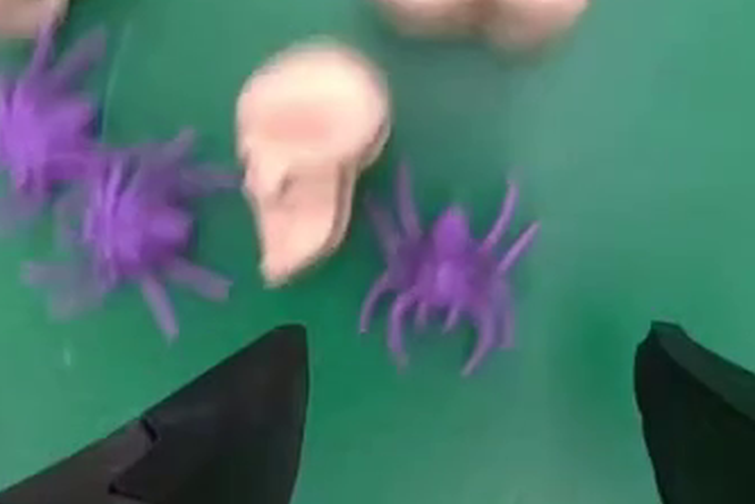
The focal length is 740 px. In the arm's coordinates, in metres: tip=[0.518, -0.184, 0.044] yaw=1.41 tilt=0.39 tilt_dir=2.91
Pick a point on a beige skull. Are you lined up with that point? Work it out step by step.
Beige skull: at (309, 146)
Going straight down, the gripper lands at: (462, 342)
Offset right in the picture ≈ -0.025 m
Offset up in the picture ≈ 0.031 m
Picture right, in the arm's axes = (cos(yaw), sin(yaw)) = (cos(1.41), sin(1.41)) = (0.160, 0.987)
Picture up, in the arm's axes = (-sin(yaw), cos(yaw)) = (-0.987, 0.160)
Move = offset right × picture right + offset up × picture up = -0.025 × (0.160, 0.987) + 0.031 × (-0.987, 0.160) = (-0.035, -0.020) m
Goal = tip + move = (0.518, -0.184) + (-0.035, -0.020) = (0.483, -0.204) m
Length of the move = √((-0.035)² + (-0.020)²) = 0.040 m
Lined up (within 0.02 m)? 0.040 ≥ 0.02, so no
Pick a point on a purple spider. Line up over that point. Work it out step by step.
Purple spider: at (450, 271)
Going straight down, the gripper lands at: (462, 342)
Offset right in the picture ≈ -0.002 m
Offset up in the picture ≈ 0.012 m
Picture right, in the arm's axes = (cos(yaw), sin(yaw)) = (cos(1.41), sin(1.41)) = (0.160, 0.987)
Picture up, in the arm's axes = (-sin(yaw), cos(yaw)) = (-0.987, 0.160)
Move = offset right × picture right + offset up × picture up = -0.002 × (0.160, 0.987) + 0.012 × (-0.987, 0.160) = (-0.012, 0.000) m
Goal = tip + move = (0.518, -0.184) + (-0.012, 0.000) = (0.506, -0.184) m
Length of the move = √((-0.012)² + 0.000²) = 0.012 m
Lined up before the move (within 0.02 m)? 0.012 < 0.02, so yes
